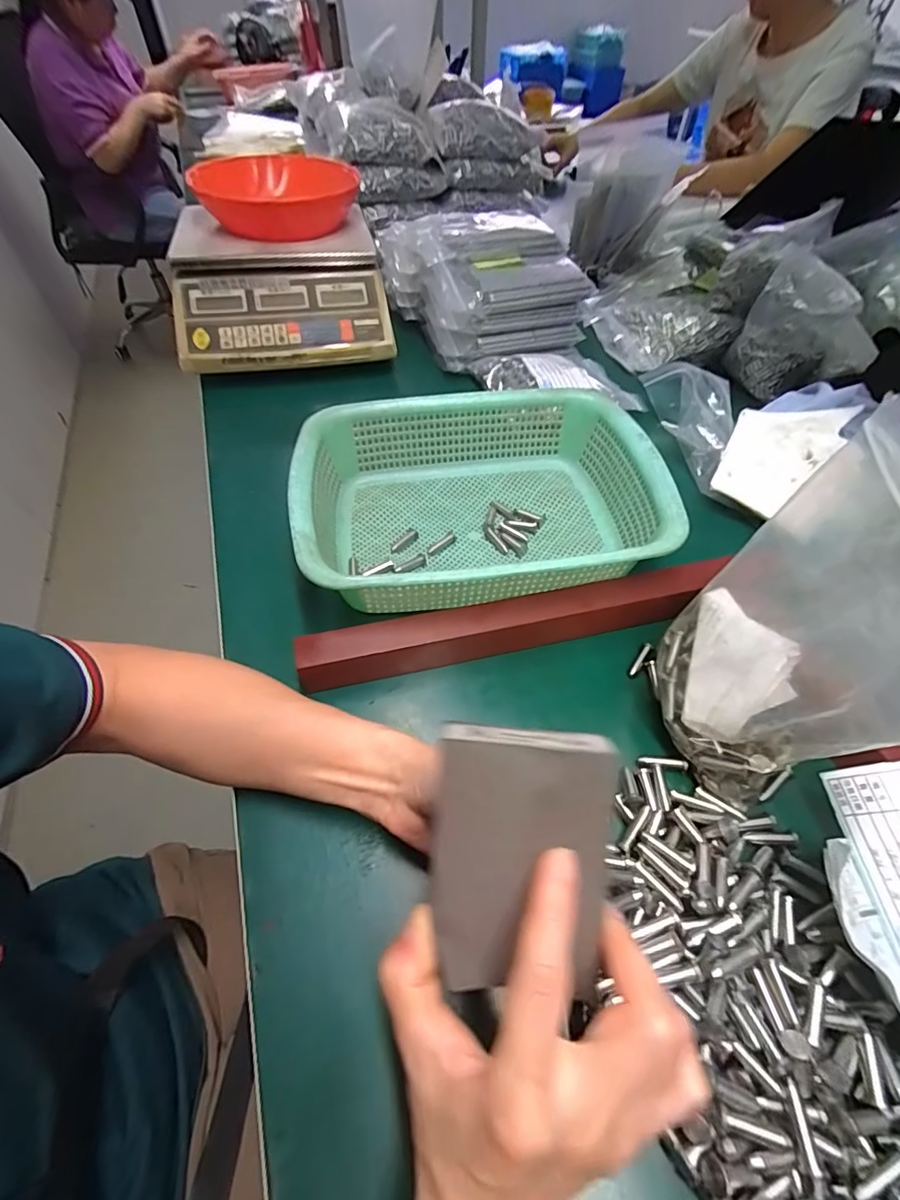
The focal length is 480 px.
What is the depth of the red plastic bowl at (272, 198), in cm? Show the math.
Edges: (186, 185), (360, 185)
Physical size ≈ 23.7 cm
Apparent size = 360 - 186 = 174 px
Depth = focal length · physical size / apparent size = 480 · 23.7 / 174 = 65.4 cm
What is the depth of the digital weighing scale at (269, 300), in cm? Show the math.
Edges: (170, 292), (386, 292)
Physical size ≈ 28.5 cm
Apparent size = 386 - 170 = 216 px
Depth = focal length · physical size / apparent size = 480 · 28.5 / 216 = 63.3 cm
